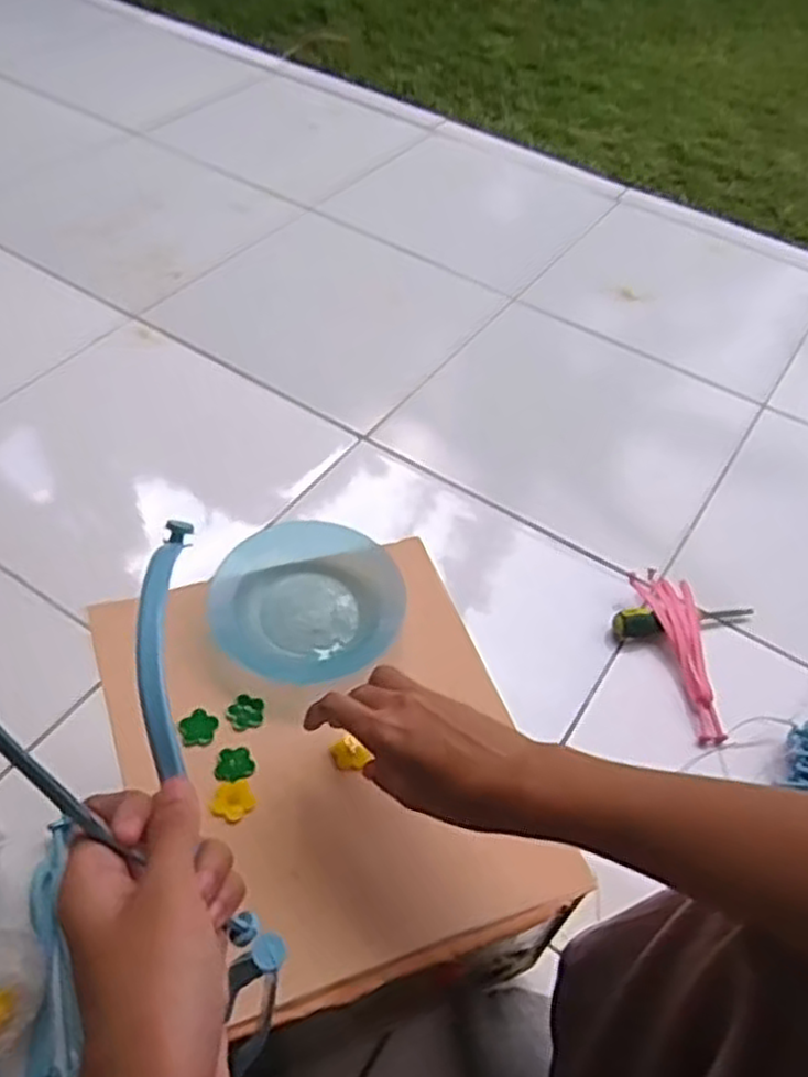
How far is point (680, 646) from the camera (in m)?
0.86
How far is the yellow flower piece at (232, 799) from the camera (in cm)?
49.7
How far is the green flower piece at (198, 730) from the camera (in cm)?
52.6
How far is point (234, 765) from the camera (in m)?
0.51
